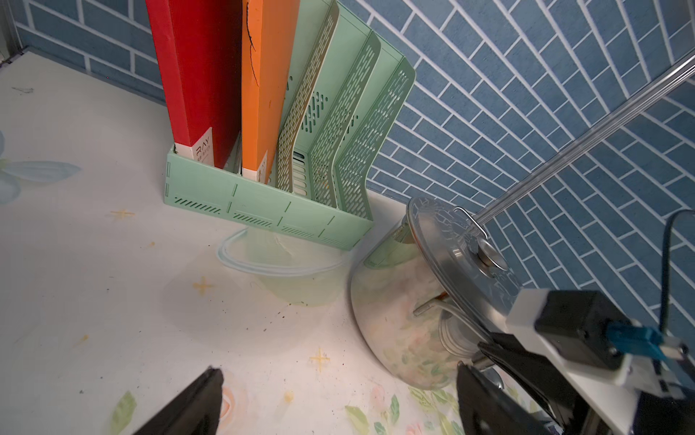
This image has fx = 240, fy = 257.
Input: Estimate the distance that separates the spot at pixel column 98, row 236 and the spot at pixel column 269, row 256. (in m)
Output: 0.206 m
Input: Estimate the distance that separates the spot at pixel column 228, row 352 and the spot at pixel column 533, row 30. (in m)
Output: 0.742 m
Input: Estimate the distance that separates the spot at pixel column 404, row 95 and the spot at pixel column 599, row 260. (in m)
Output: 0.659 m
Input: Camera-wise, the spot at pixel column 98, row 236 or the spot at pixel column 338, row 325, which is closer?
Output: the spot at pixel column 98, row 236
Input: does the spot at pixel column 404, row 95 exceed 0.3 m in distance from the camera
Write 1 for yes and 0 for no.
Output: 1
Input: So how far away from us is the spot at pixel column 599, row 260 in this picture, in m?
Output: 0.634 m
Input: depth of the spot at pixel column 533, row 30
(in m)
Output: 0.476 m
